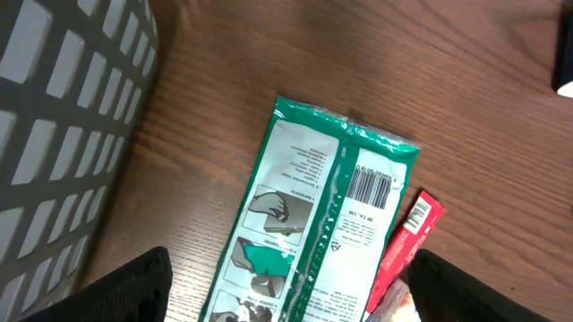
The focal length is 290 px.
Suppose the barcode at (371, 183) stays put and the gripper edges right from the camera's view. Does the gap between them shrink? Yes.
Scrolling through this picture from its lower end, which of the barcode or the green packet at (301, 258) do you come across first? The green packet.
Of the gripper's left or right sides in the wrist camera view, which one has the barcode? Right.
